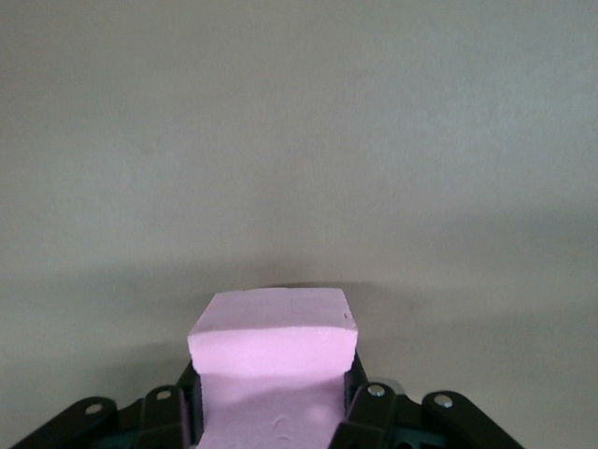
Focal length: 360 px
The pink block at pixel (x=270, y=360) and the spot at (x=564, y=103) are 20.2 centimetres apart.
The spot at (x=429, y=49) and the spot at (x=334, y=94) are 5.7 centimetres apart.
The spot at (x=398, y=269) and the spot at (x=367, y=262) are 1.8 centimetres apart.
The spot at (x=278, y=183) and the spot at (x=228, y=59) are 7.5 centimetres apart.
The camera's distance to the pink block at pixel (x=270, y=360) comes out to 12.9 centimetres.
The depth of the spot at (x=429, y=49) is 19.6 centimetres.
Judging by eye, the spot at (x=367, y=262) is 20.5 centimetres from the camera.
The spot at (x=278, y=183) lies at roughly 20.4 centimetres from the camera.
